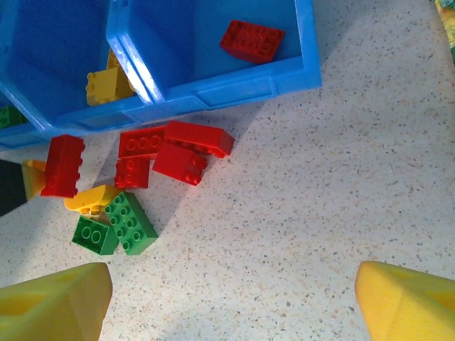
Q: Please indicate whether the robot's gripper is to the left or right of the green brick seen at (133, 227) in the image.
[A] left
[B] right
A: [B]
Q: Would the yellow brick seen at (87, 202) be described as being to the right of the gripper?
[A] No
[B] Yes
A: [A]
